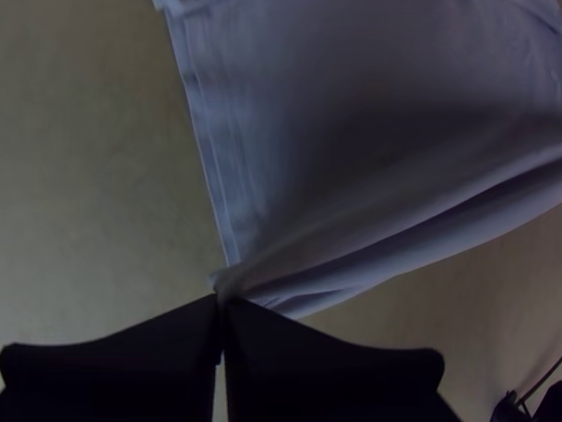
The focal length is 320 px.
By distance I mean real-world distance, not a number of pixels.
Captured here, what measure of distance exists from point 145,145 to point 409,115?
188 millimetres

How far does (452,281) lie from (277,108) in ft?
0.648

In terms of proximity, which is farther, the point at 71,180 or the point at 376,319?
the point at 376,319

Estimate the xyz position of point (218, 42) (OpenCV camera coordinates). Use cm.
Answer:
(-3.7, -11.2, 18.7)

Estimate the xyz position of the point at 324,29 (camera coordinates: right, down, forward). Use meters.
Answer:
(0.037, -0.133, 0.207)

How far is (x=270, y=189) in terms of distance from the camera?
0.658 feet

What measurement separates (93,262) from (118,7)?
0.185m

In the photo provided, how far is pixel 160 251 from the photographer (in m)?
0.187

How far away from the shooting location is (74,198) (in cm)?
17.3

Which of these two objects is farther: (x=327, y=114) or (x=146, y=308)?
(x=327, y=114)

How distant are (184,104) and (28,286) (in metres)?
0.167

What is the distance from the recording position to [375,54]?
0.214 m

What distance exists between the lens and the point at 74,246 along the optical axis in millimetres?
174

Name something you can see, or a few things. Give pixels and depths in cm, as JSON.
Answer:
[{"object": "t-shirt", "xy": [389, 76], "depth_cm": 21.7}]

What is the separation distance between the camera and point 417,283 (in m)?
0.231

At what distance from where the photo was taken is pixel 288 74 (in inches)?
7.92

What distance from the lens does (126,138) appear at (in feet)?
0.591
